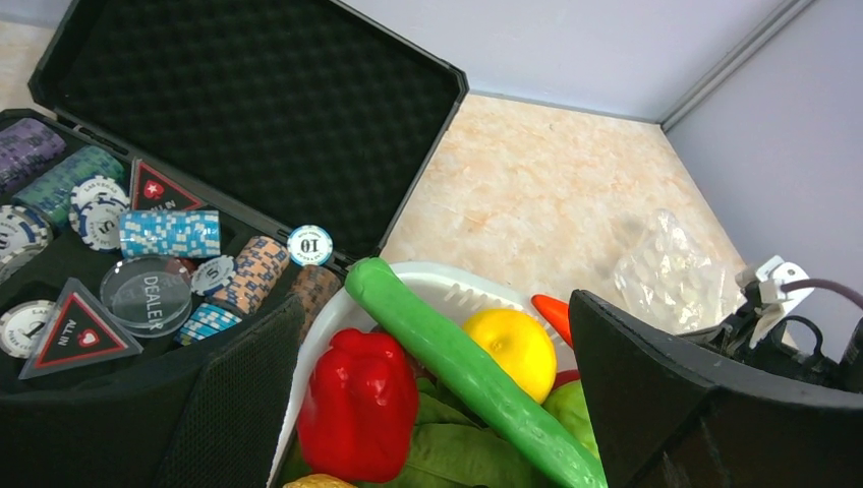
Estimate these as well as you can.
Nudge the red pepper at (360, 402) a little leftward in the picture: are the yellow lemon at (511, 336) and the red pepper at (360, 402) then further apart or closer together? Further apart
In the camera image, is it false that the red pepper at (360, 402) isn't on the yellow lemon's right? No
